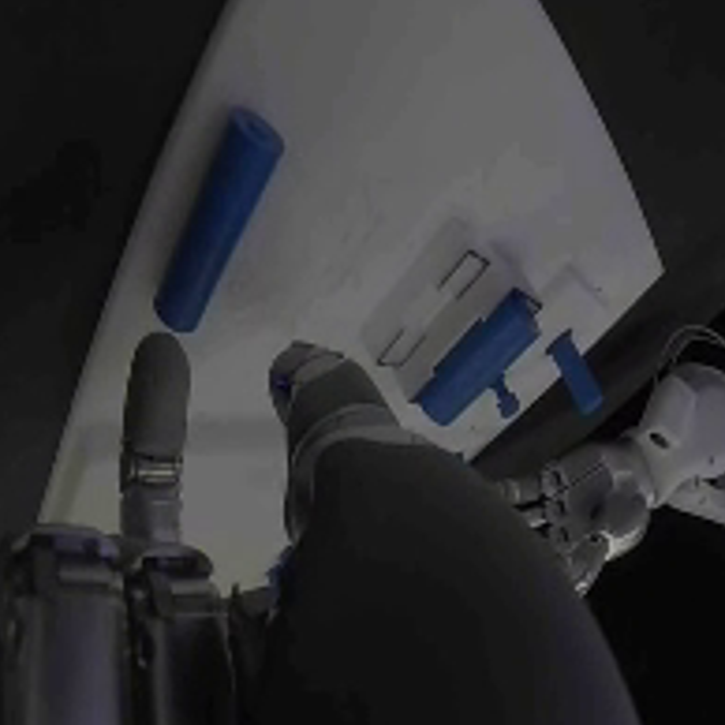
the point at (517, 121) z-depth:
179 millimeters
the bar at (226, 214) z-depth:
122 millimeters
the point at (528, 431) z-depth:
519 millimeters
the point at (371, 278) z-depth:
197 millimeters
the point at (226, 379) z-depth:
191 millimeters
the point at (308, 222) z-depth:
160 millimeters
